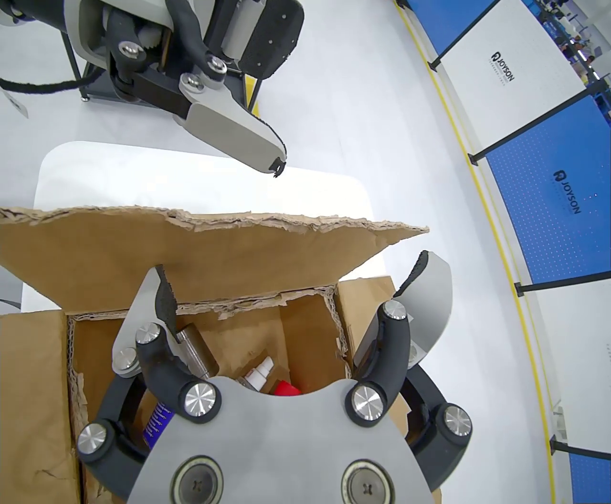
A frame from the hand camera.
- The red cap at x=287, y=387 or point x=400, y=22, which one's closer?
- The red cap at x=287, y=387.
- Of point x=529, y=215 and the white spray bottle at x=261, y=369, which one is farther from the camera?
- Point x=529, y=215.
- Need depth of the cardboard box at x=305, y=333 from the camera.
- 299 mm.
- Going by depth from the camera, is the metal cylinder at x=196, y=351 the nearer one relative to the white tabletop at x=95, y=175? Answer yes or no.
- Yes.
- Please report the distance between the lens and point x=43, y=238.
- 94 mm.
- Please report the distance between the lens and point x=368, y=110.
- 1829 mm.
